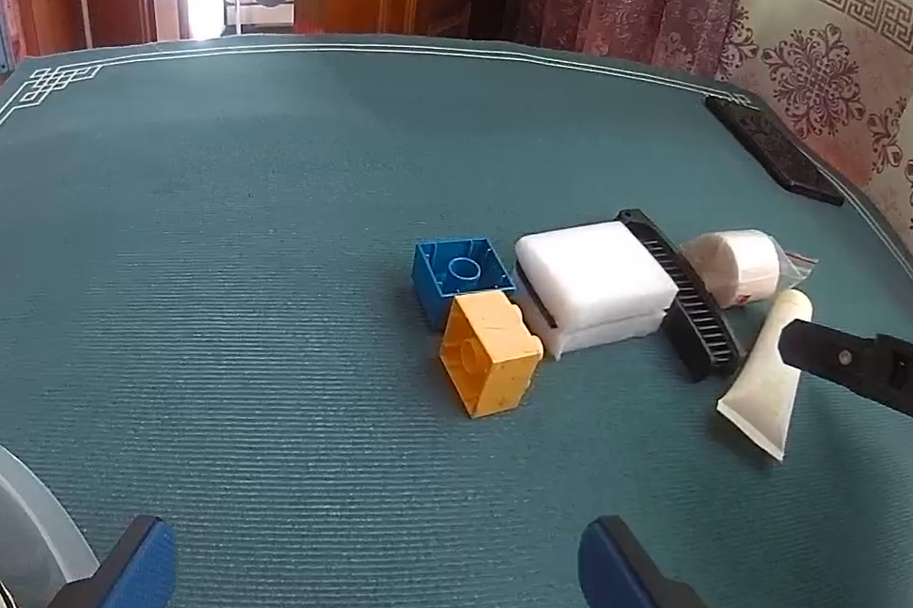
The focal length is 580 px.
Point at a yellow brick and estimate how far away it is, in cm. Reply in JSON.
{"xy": [489, 357], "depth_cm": 18.1}
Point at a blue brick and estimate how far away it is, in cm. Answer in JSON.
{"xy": [461, 275], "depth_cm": 22.7}
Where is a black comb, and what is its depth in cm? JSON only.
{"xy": [684, 299], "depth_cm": 23.3}
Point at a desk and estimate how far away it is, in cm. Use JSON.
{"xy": [219, 252], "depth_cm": 25.1}
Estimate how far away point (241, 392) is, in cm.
20.2
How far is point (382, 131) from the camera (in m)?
0.333
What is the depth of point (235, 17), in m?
2.442
